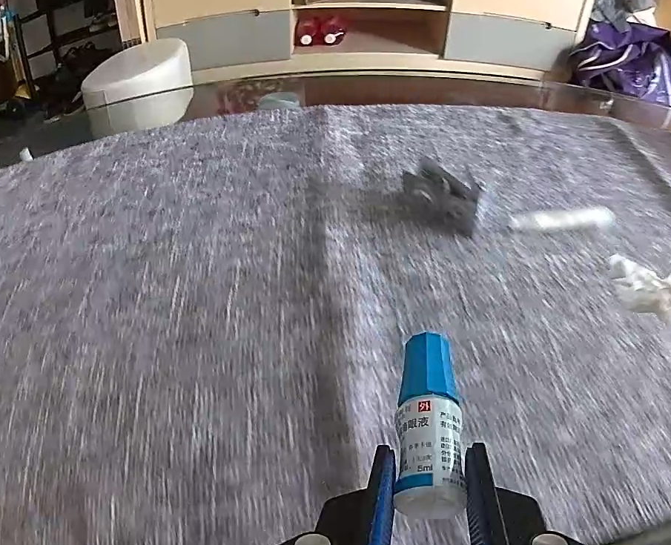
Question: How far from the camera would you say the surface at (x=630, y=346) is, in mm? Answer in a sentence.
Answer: The z-distance from the camera to the surface at (x=630, y=346) is 223 mm.

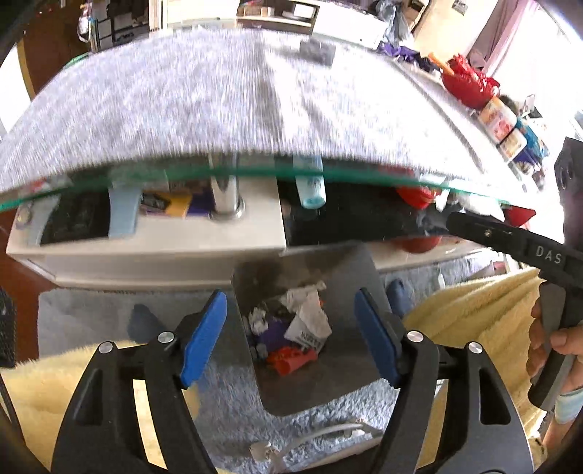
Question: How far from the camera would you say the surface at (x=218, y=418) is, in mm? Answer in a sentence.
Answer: The z-distance from the camera to the surface at (x=218, y=418) is 334 mm.

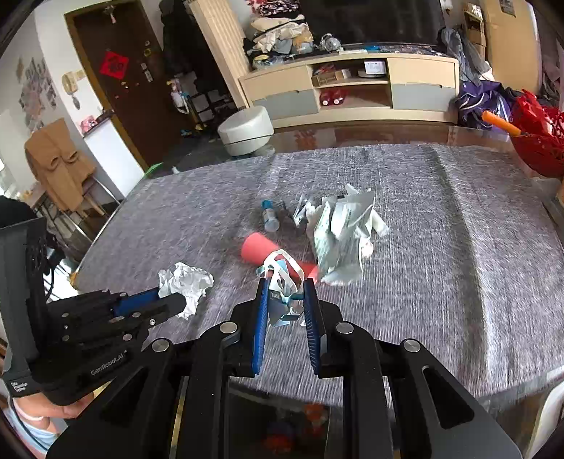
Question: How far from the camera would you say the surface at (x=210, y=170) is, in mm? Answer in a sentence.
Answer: The z-distance from the camera to the surface at (x=210, y=170) is 501 mm.

